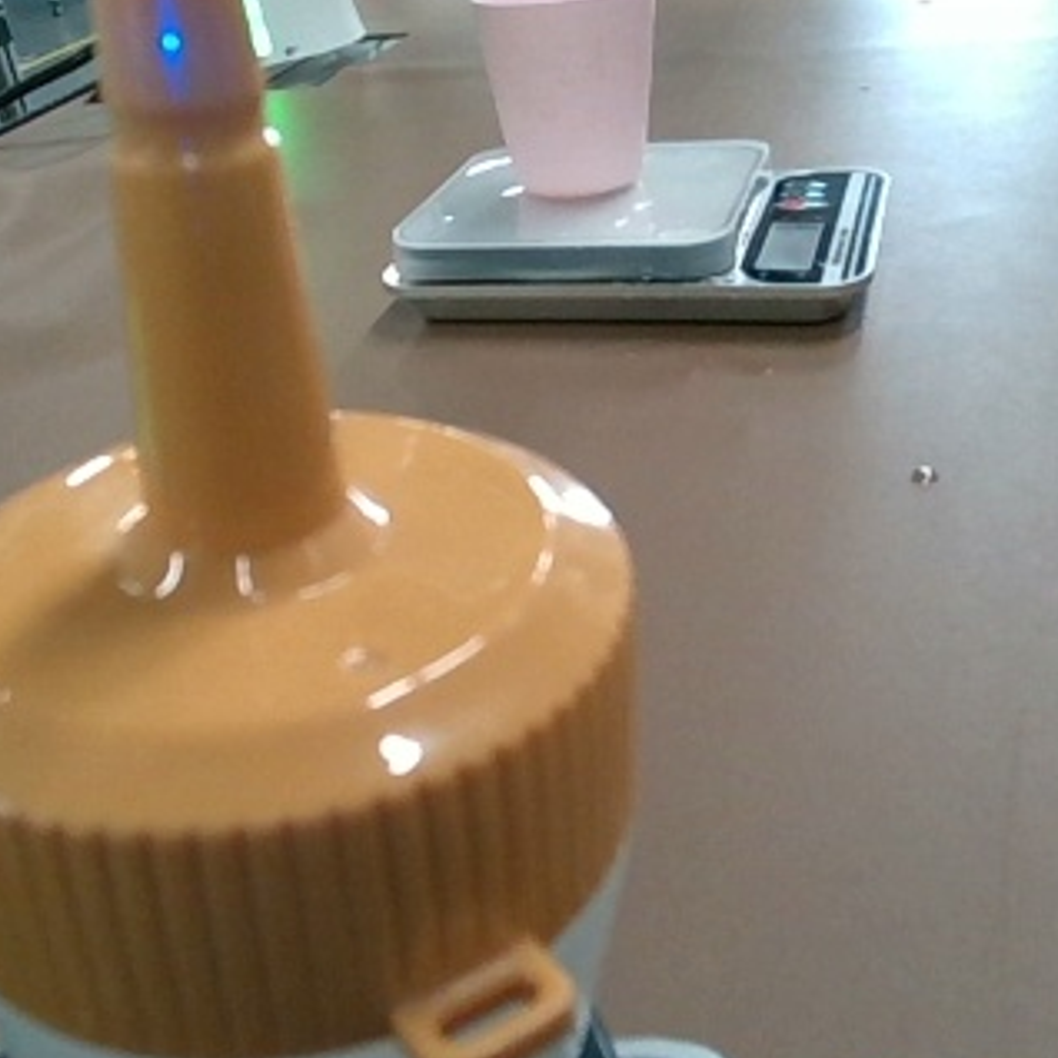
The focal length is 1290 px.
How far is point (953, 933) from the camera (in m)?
0.25
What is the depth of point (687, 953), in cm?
25.3
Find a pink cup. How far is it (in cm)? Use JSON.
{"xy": [570, 34], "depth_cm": 50.8}
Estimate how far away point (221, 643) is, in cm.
7.8
